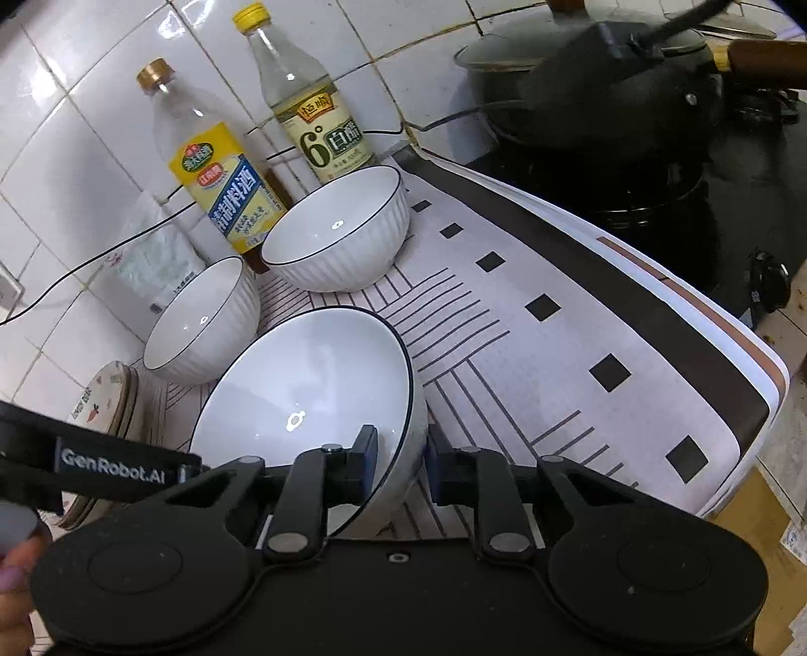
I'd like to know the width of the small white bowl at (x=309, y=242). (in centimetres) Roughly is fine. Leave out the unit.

10

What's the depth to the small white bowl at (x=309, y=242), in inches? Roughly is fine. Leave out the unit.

12

